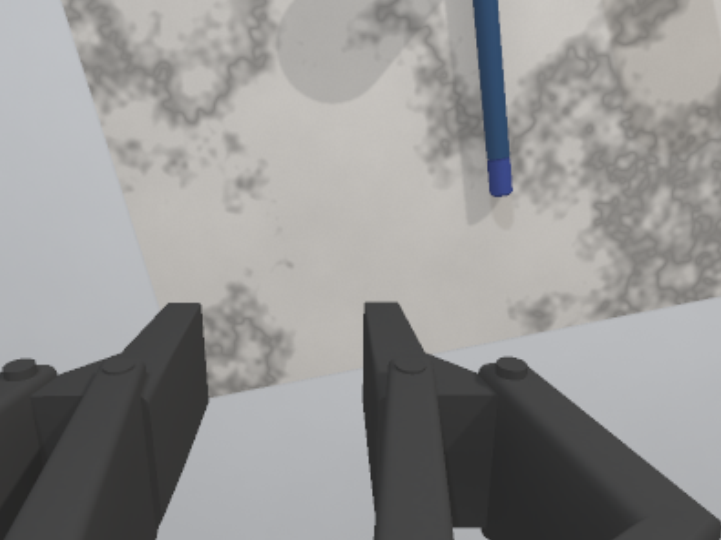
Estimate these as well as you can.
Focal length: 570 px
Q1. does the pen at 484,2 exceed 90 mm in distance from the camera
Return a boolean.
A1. True

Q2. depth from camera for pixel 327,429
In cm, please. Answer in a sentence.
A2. In this image, the depth of pixel 327,429 is roughly 25.0 cm.

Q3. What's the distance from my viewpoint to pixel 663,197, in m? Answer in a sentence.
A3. Along the camera's viewing axis, pixel 663,197 is 0.228 m out.

